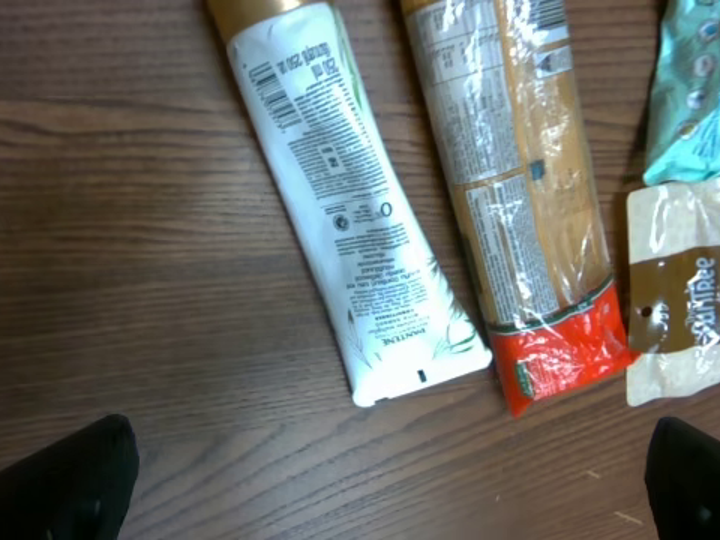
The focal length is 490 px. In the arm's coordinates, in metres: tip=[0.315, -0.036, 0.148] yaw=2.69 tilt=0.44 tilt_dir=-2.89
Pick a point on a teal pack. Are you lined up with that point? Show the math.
Teal pack: pixel (704, 144)
Spot straight below the gripper: (274, 283)
Error right in the image ≈ 0.245 m
Error up in the image ≈ 0.074 m
Image right, in the arm's axes = (cos(yaw), sin(yaw)) = (cos(2.69), sin(2.69)) = (-0.900, 0.436)
Image up, in the arm's axes = (-sin(yaw), cos(yaw)) = (-0.436, -0.900)
Move = error right × image right + error up × image up = 0.245 × (-0.900, 0.436) + 0.074 × (-0.436, -0.900) = (-0.253, 0.040) m
Goal = tip + move = (0.315, -0.036) + (-0.253, 0.040) = (0.062, 0.004) m
Distance to move = √((-0.253)² + 0.040²) = 0.256 m
Lined up (within 0.02 m)? 0.256 ≥ 0.02, so no
